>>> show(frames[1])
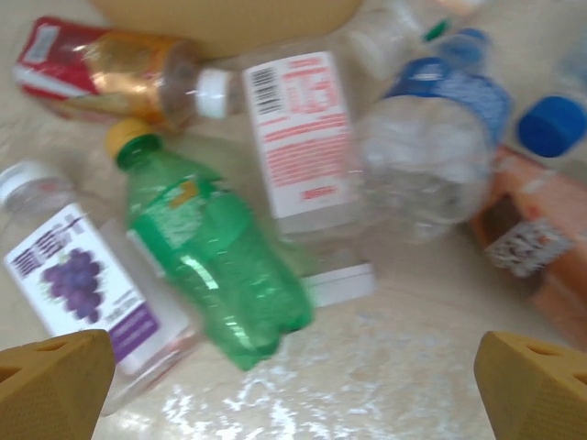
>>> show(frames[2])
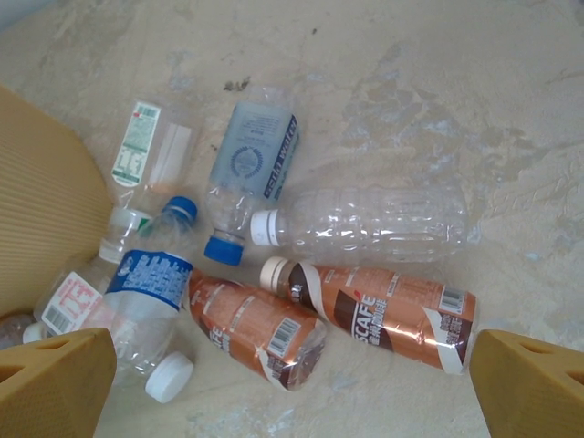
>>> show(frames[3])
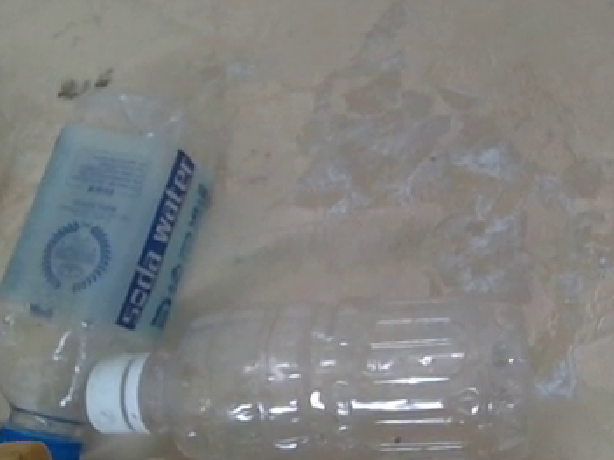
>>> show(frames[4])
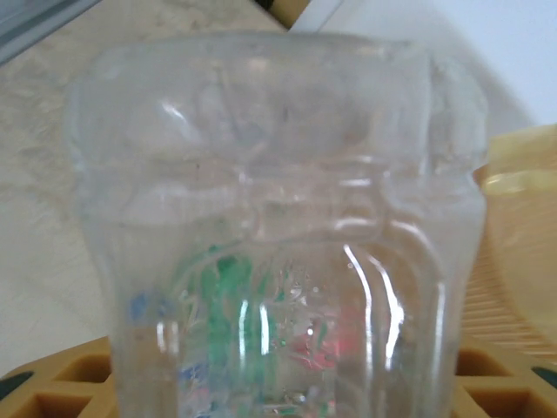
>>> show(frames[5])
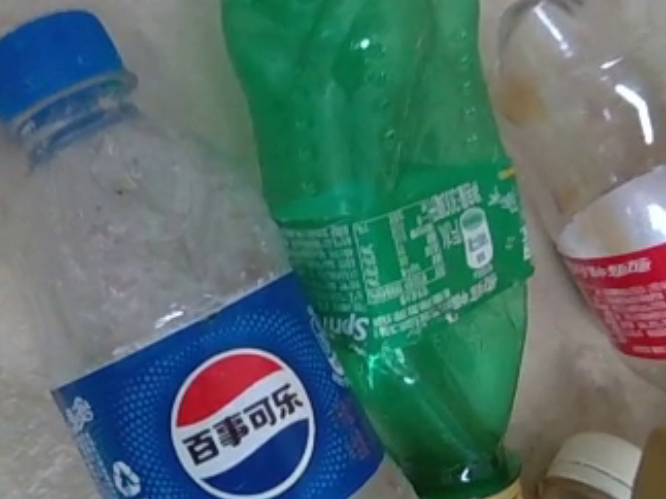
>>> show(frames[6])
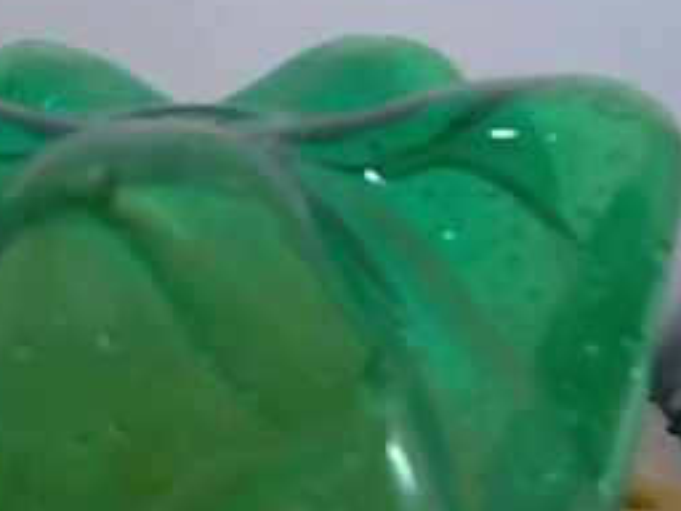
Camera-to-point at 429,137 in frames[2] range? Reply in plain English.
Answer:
The camera's distance to the point at 429,137 in frames[2] comes out to 0.324 m.
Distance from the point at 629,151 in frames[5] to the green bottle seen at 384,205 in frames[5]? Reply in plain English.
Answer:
The green bottle seen at 384,205 in frames[5] and the point at 629,151 in frames[5] are 0.073 m apart.
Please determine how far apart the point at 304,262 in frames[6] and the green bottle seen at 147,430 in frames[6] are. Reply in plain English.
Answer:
The distance of the point at 304,262 in frames[6] from the green bottle seen at 147,430 in frames[6] is about 0.012 m.
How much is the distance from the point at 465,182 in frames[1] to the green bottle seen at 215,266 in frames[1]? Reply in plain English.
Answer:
The point at 465,182 in frames[1] and the green bottle seen at 215,266 in frames[1] sit about 0.120 m from each other.
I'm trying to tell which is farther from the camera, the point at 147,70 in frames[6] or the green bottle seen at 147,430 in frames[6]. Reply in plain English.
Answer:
Out of the point at 147,70 in frames[6] and the green bottle seen at 147,430 in frames[6], the one further from the camera is the point at 147,70 in frames[6].
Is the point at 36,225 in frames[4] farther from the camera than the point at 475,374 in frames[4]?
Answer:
yes
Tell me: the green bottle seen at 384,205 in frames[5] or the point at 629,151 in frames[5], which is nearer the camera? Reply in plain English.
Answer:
Comparing how far the green bottle seen at 384,205 in frames[5] and the point at 629,151 in frames[5] are from the camera, the nearer is the green bottle seen at 384,205 in frames[5].
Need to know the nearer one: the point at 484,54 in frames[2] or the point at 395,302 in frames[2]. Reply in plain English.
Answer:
For the point at 484,54 in frames[2] versus the point at 395,302 in frames[2], closer to the camera is the point at 395,302 in frames[2].
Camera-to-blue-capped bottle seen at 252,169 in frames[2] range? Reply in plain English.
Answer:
The blue-capped bottle seen at 252,169 in frames[2] is at a depth of 0.301 m.
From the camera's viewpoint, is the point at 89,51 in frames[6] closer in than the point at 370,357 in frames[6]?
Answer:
no
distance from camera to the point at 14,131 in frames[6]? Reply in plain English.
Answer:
The point at 14,131 in frames[6] is at a depth of 0.064 m.
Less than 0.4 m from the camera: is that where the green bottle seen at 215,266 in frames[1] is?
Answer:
yes
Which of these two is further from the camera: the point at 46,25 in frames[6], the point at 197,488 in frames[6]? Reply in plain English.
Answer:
Depth comparison of the point at 46,25 in frames[6] and the point at 197,488 in frames[6]: the farther is the point at 46,25 in frames[6].
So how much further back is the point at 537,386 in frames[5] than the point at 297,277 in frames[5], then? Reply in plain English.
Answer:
Along the optical axis, the point at 537,386 in frames[5] is offset behind the point at 297,277 in frames[5] by 0.079 m.
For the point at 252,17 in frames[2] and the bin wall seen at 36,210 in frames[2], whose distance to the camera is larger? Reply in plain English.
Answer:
Of the pair the point at 252,17 in frames[2] and the bin wall seen at 36,210 in frames[2], the one farther out is the point at 252,17 in frames[2].
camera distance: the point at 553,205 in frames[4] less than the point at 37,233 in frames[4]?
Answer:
yes
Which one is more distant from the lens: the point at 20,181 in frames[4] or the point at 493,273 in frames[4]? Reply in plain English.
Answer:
Depth comparison of the point at 20,181 in frames[4] and the point at 493,273 in frames[4]: the farther is the point at 20,181 in frames[4].
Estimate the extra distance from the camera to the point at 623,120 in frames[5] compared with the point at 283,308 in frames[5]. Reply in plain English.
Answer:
From the viewpoint, the point at 623,120 in frames[5] is farther than the point at 283,308 in frames[5] by approximately 0.051 m.
